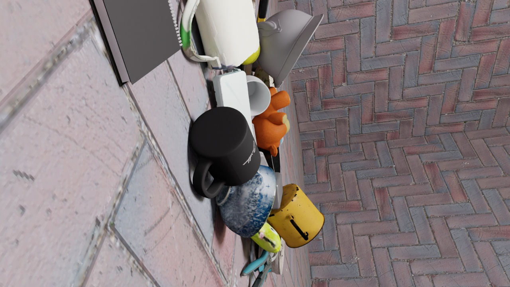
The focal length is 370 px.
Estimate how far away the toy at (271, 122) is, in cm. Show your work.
Endpoints: (286, 91), (259, 148)
Actual span: about 15.1 cm
Apparent span = sqrt((286 - 259)^2 + (148 - 91)^2) = 63 px
Depth = focal length * actual span / apparent span = 370 * 15.1 / 63 = 88.7 cm
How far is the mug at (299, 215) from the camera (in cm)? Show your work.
Endpoints: (282, 186), (320, 231)
Actual span: about 12.0 cm
Apparent span = sqrt((320 - 282)^2 + (231 - 186)^2) = 59 px
Depth = focal length * actual span / apparent span = 370 * 12.0 / 59 = 75.3 cm
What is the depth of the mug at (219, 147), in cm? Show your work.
Endpoints: (215, 107), (215, 197)
Actual span: about 12.2 cm
Apparent span = 197 - 107 = 90 px
Depth = focal length * actual span / apparent span = 370 * 12.2 / 90 = 50.2 cm
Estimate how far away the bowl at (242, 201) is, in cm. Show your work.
Endpoints: (220, 213), (275, 180)
Actual span: about 9.8 cm
Apparent span = sqrt((275 - 220)^2 + (213 - 180)^2) = 64 px
Depth = focal length * actual span / apparent span = 370 * 9.8 / 64 = 56.7 cm
